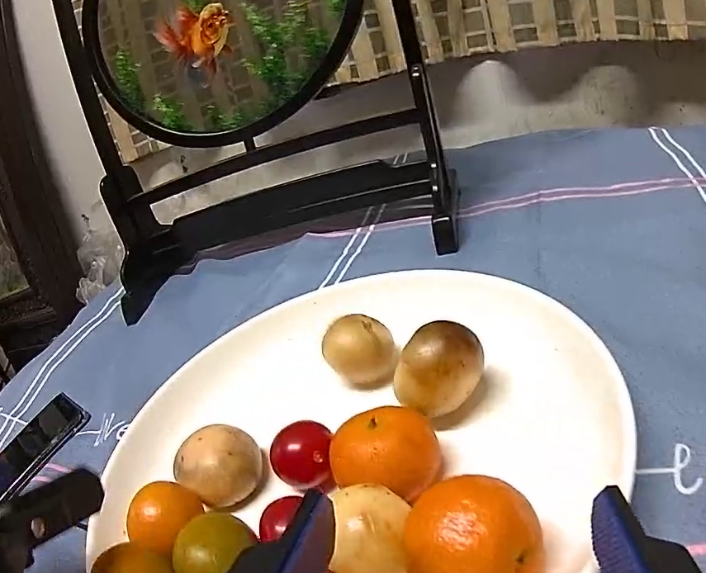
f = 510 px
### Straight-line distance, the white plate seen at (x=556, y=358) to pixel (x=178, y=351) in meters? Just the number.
0.30

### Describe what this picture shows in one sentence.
A gripper reaches over a white plate of small round fruits on a blue tablecloth, with a dark-framed decorative goldfish screen standing behind it.

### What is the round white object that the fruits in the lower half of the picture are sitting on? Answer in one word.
Plate

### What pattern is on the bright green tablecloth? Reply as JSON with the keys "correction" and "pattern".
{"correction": "The tablecloth is blue, not bright green.", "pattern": "white and pink lines with some white lettering"}

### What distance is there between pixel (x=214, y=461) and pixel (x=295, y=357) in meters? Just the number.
0.10

